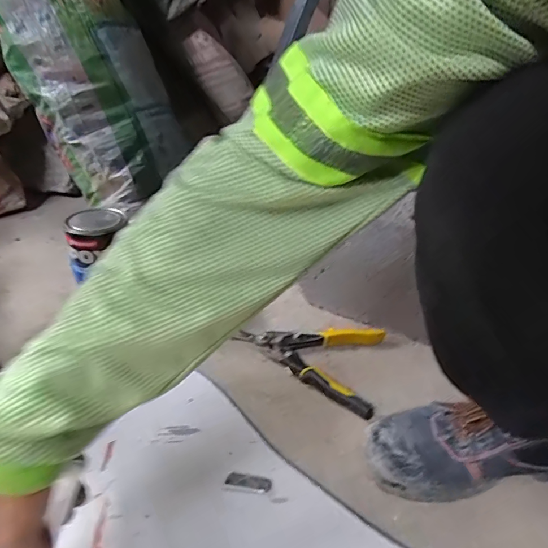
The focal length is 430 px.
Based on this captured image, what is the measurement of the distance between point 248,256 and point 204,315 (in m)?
0.050

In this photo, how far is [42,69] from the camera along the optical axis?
2.800 ft

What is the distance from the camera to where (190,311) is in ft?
0.943

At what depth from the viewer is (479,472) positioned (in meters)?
0.457

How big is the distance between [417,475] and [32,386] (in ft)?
1.273

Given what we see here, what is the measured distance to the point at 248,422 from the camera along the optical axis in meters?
0.540

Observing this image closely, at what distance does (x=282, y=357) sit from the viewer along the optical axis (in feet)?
2.064

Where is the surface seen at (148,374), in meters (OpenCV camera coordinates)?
(-0.084, 0.067, 0.288)

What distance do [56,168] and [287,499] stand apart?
945mm

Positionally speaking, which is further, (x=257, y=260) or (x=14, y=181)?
(x=14, y=181)

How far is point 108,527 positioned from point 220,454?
132 millimetres

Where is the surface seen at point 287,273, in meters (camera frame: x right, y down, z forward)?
(0.009, 0.000, 0.307)

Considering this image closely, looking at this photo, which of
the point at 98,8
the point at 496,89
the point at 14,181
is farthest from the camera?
the point at 14,181

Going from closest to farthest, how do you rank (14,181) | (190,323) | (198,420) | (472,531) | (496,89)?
(496,89) < (190,323) < (472,531) < (198,420) < (14,181)

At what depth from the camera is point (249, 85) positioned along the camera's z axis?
1.269 metres

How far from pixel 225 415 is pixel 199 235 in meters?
0.331

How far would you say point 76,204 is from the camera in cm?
106.5

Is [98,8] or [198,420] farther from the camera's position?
[98,8]

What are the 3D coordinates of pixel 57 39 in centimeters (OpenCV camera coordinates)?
(-43.0, -46.6, 85.3)

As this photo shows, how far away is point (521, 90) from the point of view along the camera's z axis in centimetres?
23.2

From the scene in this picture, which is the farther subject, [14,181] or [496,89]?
[14,181]

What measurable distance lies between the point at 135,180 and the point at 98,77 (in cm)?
21.5

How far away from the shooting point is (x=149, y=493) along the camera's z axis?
1.486 ft
